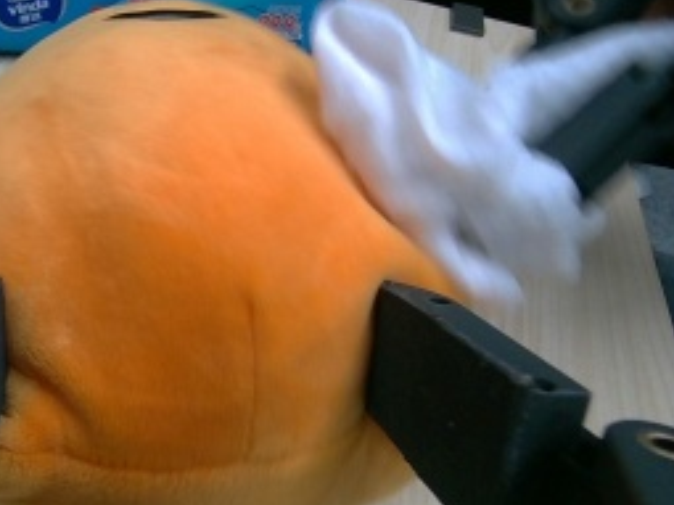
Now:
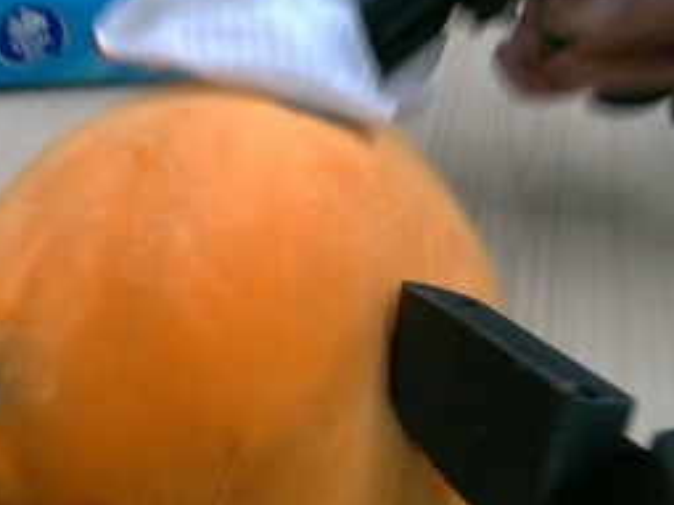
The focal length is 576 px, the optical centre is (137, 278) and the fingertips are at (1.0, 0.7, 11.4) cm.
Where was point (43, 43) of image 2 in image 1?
[40, 7]
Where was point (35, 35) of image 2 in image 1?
out of view
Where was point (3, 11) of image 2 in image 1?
out of view
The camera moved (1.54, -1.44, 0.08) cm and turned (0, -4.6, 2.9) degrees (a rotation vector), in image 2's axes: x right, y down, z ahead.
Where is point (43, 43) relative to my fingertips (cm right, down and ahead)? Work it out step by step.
Match in image 1: (40, 7)
Lens distortion: small
With the camera's turn undone = (40, 7) rotated by (0, 4.6, -2.9) degrees = (74, 14)
Shift in x = 74 - 43 = 31 px
Pixels from centre = 74 - 137 = -63 px
Depth = (focal length * move right - pixels from centre * move ahead) / shift = (576 * 1.54 - (-63) * 0.08) / 31 = (887.04 - (-5.04)) / 31 = 892.08 / 31 = 28.8 cm
Right of the camera = (x - centre x) * depth / focal length = (43 - 137) * 28.8 / 576 = -4.7 cm
Down from the camera = (y - centre y) * depth / focal length = (43 - 278) * 28.8 / 576 = -11.8 cm
From the fingertips = (right, down, depth) - fingertips = (-4.7, -11.8, 28.8) - (1.0, 0.7, 11.4) = (-5.7, -12.5, 17.4) cm
If I closed now, would that point be between the fingertips? no
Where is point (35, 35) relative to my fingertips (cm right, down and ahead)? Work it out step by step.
Match in image 1: out of view, so can't triangulate
Estimated depth ~ 28.2 cm
Right of the camera = (x - centre x) * depth / focal length = (35 - 137) * 28.2 / 576 = -5.0 cm
Down from the camera = (y - centre y) * depth / focal length = (35 - 278) * 28.2 / 576 = -11.9 cm
From the fingertips = (right, down, depth) - fingertips = (-5.0, -11.9, 28.2) - (1.0, 0.7, 11.4) = (-6.0, -12.6, 16.8) cm
If I closed now, would that point be between the fingertips? no
